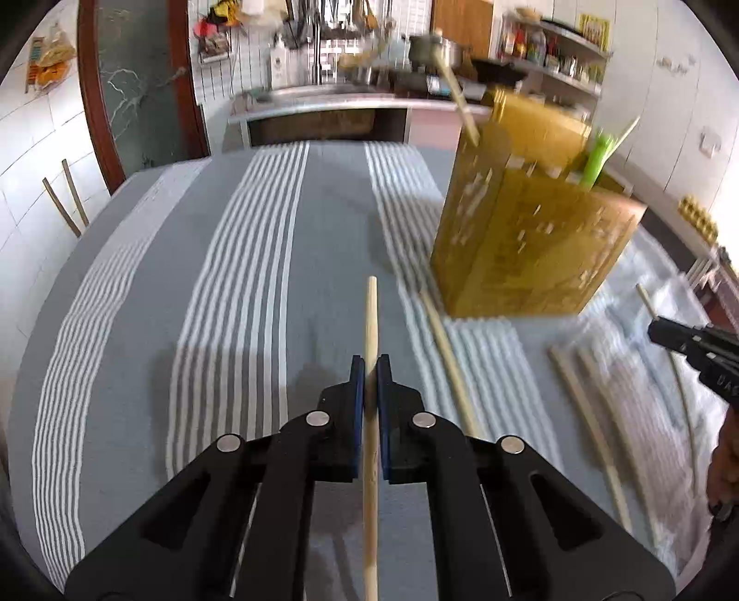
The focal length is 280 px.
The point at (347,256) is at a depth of 25.4 centimeters.
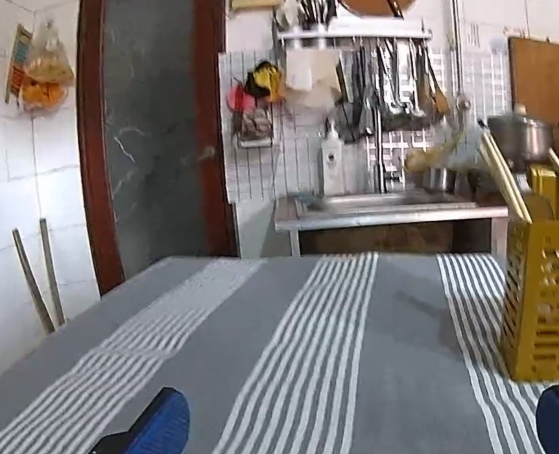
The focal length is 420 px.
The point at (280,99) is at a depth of 153.5 centimeters.
